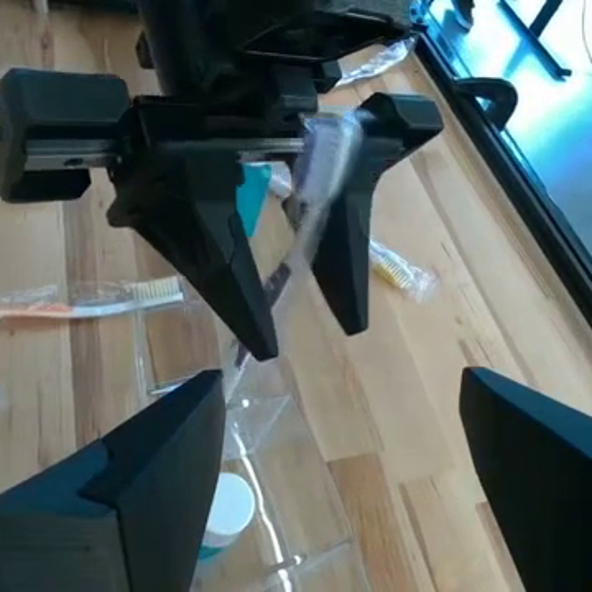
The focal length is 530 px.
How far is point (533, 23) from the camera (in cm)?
302.7
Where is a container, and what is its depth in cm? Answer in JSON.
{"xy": [259, 444], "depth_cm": 31.1}
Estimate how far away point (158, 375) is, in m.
0.317
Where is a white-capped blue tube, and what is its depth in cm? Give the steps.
Pixel: (226, 504)
Opposite edges: (222, 552), (241, 477)
Size in the image = sqrt((241 - 222)^2 + (552 - 477)^2) = 77 px
Real size ≈ 2.7 cm
Distance from the camera = focal length * real size / size in the image = 530 * 2.7 / 77 = 18.6 cm
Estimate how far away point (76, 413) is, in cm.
29.0
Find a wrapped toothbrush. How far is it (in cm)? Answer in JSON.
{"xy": [311, 194], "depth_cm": 21.9}
